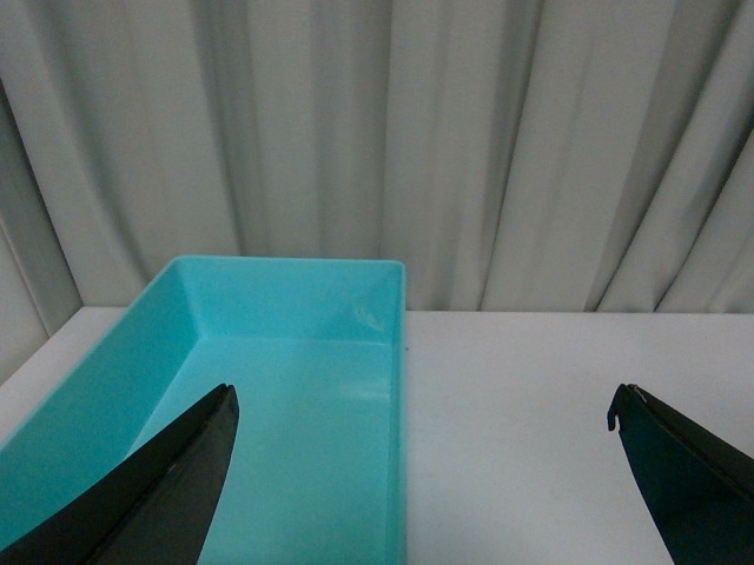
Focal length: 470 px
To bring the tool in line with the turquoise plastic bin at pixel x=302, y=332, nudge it left.
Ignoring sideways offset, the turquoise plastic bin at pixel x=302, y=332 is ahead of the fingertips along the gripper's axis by 0.351 meters.
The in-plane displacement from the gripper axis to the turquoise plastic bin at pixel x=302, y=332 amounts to 0.091 meters to the left and 0.233 meters down.
